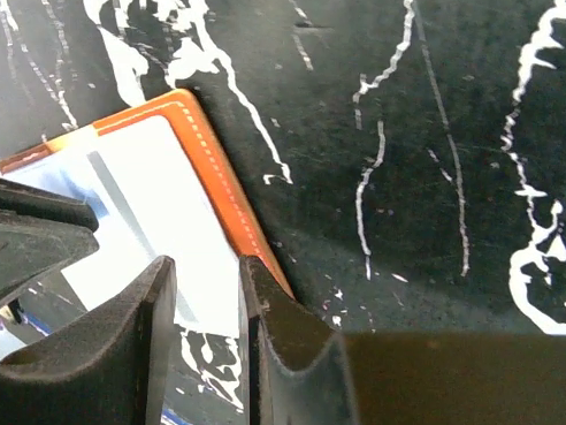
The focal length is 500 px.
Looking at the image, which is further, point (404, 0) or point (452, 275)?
point (452, 275)

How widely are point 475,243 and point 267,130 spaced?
0.064 meters

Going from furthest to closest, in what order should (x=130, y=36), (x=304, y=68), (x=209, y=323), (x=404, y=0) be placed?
(x=209, y=323), (x=130, y=36), (x=304, y=68), (x=404, y=0)

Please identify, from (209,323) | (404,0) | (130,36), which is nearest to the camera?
(404,0)

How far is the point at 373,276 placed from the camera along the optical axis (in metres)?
0.158

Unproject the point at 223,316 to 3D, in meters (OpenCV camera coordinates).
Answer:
(-0.025, 0.043, 0.205)

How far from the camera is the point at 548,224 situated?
119mm

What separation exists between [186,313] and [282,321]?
0.446 feet

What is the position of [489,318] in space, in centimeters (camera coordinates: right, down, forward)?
(5.6, 2.9, 14.3)

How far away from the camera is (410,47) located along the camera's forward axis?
0.113m

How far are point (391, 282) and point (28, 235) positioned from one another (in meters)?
0.132

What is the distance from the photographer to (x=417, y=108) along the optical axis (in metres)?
0.120

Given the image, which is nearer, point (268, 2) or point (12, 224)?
point (268, 2)

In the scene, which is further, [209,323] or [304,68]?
[209,323]

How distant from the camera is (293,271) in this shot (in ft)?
0.581

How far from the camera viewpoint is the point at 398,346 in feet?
0.114

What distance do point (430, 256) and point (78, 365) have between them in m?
0.104

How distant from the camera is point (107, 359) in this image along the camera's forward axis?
0.226 feet

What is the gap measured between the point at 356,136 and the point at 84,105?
11.4 centimetres

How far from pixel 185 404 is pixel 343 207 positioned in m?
0.218

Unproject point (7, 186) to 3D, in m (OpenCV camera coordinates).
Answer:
(-0.111, -0.011, 0.189)

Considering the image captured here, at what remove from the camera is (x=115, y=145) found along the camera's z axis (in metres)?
0.178

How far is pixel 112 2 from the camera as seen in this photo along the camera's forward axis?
151mm
